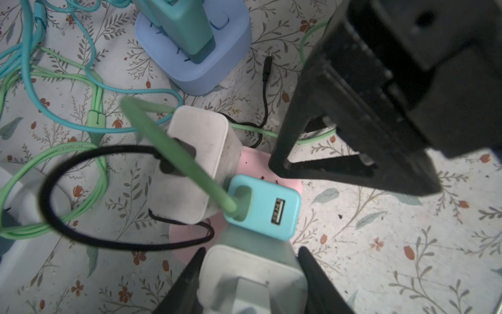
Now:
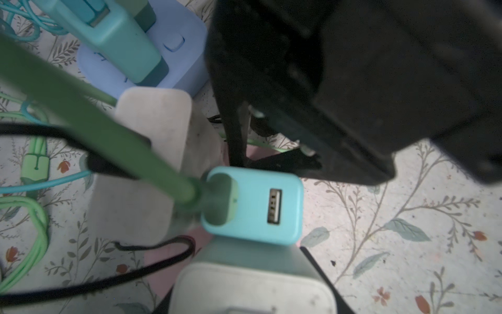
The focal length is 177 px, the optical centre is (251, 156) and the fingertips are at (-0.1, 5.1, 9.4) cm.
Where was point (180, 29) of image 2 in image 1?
[226, 10]
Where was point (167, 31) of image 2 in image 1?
[214, 11]
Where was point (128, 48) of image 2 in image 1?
[193, 24]
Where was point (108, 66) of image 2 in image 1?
[163, 38]
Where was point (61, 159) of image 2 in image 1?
[115, 118]
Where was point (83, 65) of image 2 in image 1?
[140, 37]
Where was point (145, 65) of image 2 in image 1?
[200, 40]
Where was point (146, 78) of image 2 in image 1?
[199, 51]
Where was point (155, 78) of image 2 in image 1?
[205, 52]
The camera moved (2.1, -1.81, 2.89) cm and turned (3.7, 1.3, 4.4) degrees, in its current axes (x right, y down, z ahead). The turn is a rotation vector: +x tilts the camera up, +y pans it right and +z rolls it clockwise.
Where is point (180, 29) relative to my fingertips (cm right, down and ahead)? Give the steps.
Match in image 1: (226, 10)
Lens distortion: small
With the camera's turn undone = (226, 10) rotated by (-3.7, -1.3, -4.4) degrees = (213, 30)
Shift in x = 213 - 180 = 33 px
Pixels from centre = 213 - 251 = -38 px
Depth = (focal length * move right - pixels from centre * move ahead) / shift = (177 * 2.1 - (-38) * 2.89) / 33 = (371.7 - (-109.82)) / 33 = 481.52 / 33 = 14.6 cm
Right of the camera ~ -5.9 cm
Down from the camera ~ -9.8 cm
Offset = (right, down, depth) - fingertips = (-5.9, -9.8, 14.6) - (-0.1, 5.1, 9.4) = (-5.8, -14.9, 5.2) cm
Between the fingers? no
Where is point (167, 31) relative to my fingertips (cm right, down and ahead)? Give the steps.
Match in image 1: (214, 11)
Lens distortion: small
With the camera's turn undone = (214, 11) rotated by (-3.7, -1.3, -4.4) degrees = (202, 32)
Shift in x = 202 - 167 = 35 px
Pixels from centre = 202 - 251 = -49 px
Depth = (focal length * move right - pixels from centre * move ahead) / shift = (177 * 2.1 - (-49) * 2.89) / 35 = (371.7 - (-141.61)) / 35 = 513.31 / 35 = 14.7 cm
Right of the camera ~ -6.9 cm
Down from the camera ~ -9.8 cm
Offset = (right, down, depth) - fingertips = (-6.9, -9.8, 14.7) - (-0.1, 5.1, 9.4) = (-6.8, -14.9, 5.3) cm
Between the fingers? no
